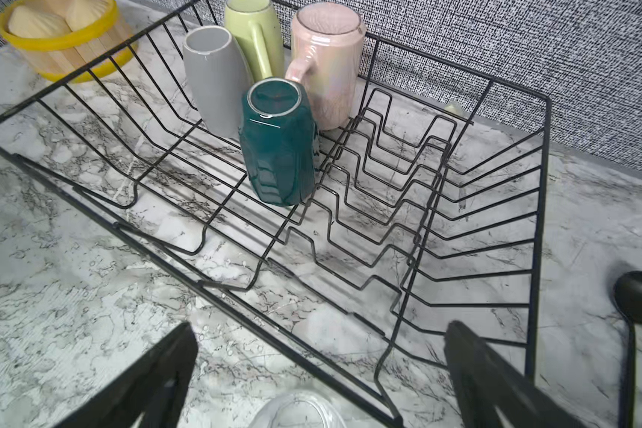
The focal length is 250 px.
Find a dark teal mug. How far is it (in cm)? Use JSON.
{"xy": [277, 131], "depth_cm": 20.5}
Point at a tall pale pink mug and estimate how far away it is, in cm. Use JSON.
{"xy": [327, 26], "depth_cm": 26.9}
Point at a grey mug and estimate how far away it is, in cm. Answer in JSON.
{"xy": [215, 63], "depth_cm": 27.0}
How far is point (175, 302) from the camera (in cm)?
27.2
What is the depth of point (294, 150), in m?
0.219
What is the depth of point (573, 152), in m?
0.383
